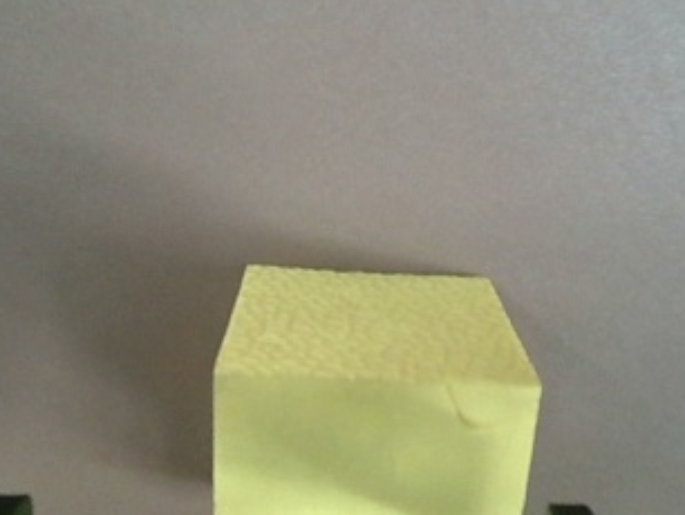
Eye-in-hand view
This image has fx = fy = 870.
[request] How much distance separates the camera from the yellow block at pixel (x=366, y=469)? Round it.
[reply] 16 centimeters
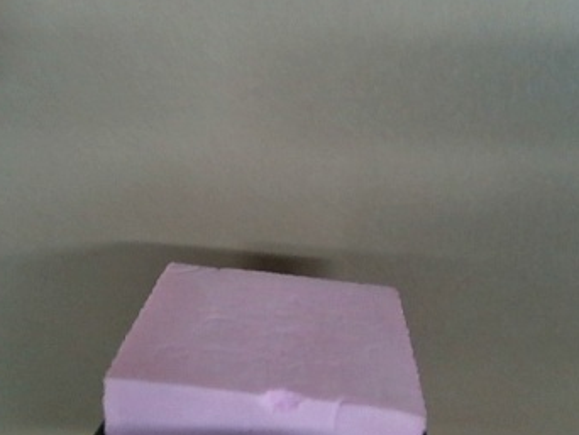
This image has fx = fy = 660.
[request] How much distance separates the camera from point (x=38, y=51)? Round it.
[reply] 19 centimeters
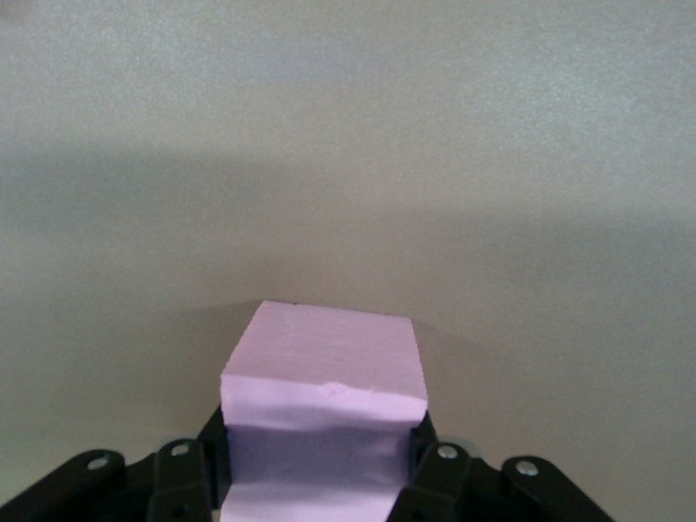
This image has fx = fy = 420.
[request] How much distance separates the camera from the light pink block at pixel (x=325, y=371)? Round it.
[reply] 14 centimeters
